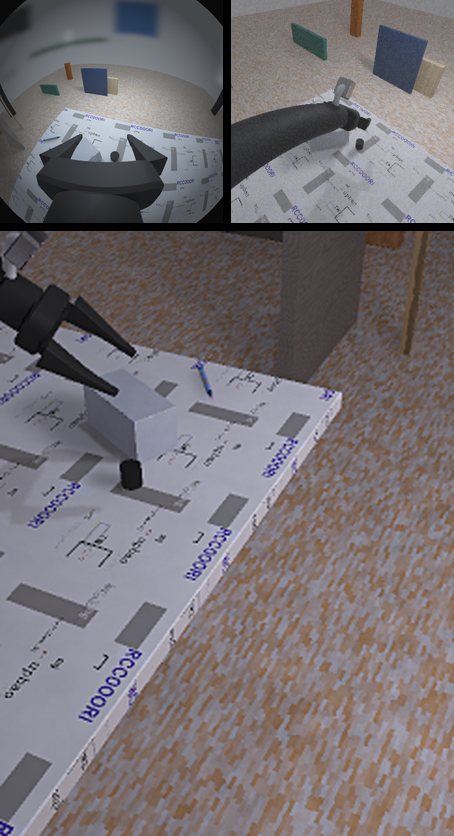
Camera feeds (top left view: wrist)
Would you say the pen located at (x=51, y=138) sits under 0.12 meters away from the camera? Reply YES or NO. Answer: NO
Camera-to-spot at (x=97, y=86) range (metres)? Just the number. Answer: 1.76
What's the camera-distance offset of the spot at (x=134, y=91) beyond the cap located at (x=114, y=156) (metres)? Just the number. Answer: 1.77
Length of the straight line joining the pen located at (x=51, y=138) and the spot at (x=134, y=91) (metres)? Just the number. Answer: 1.98
What's the camera's distance to the spot at (x=171, y=165) (metres)? Just the number. Answer: 0.22
